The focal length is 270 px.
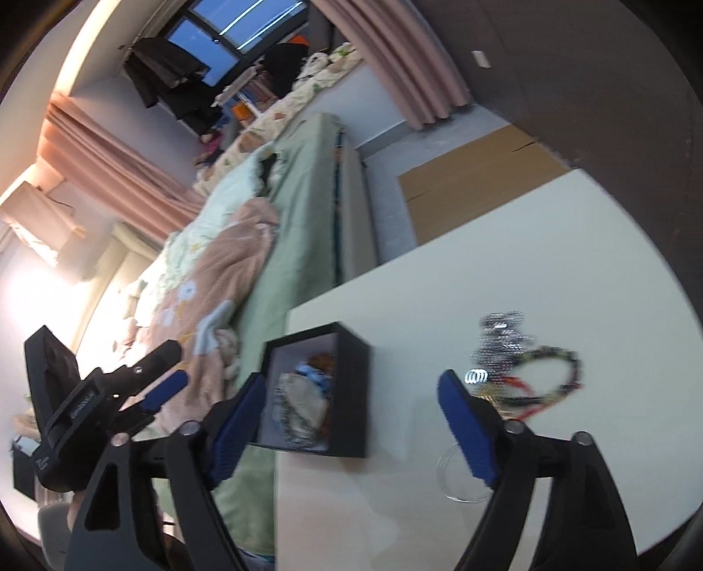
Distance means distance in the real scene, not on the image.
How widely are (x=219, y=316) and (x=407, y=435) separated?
38.7 cm

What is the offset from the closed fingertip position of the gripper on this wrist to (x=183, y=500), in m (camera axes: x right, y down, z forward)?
(-0.040, 0.010, -0.088)

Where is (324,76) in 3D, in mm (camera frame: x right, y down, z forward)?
(-157, -1308, 1161)

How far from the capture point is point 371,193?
4.366 feet

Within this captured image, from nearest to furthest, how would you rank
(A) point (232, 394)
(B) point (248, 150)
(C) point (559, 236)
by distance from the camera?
(C) point (559, 236), (A) point (232, 394), (B) point (248, 150)

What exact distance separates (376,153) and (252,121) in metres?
0.886

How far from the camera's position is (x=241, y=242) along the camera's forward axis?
0.582 metres

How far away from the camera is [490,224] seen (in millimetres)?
259

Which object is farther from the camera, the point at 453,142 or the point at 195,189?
the point at 195,189

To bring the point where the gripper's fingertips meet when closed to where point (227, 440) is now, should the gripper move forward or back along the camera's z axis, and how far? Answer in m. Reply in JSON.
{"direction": "back", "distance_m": 0.062}

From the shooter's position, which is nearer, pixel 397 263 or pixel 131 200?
pixel 397 263

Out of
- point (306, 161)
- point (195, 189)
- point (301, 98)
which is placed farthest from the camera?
point (195, 189)

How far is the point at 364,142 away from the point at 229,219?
4.024 feet

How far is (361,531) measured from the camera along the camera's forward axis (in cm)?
17.4

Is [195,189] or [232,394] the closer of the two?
[232,394]

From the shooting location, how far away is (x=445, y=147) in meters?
1.164

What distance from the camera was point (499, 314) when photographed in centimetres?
21.1

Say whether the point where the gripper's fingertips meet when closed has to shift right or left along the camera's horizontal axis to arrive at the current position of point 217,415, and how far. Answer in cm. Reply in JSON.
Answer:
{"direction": "left", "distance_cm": 4.5}

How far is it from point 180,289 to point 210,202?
20.22 inches

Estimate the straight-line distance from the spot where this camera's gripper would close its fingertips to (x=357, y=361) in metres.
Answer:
0.117

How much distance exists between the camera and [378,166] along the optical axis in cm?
145.0

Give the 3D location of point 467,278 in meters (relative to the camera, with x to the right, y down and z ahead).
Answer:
(0.114, -0.022, 0.249)

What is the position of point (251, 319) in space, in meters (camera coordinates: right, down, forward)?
(-0.181, 0.034, 0.467)

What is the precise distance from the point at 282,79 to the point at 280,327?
5.989 ft

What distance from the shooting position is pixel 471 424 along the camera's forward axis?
0.077 meters

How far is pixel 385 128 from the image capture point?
146.1cm

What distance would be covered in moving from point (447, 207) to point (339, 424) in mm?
965
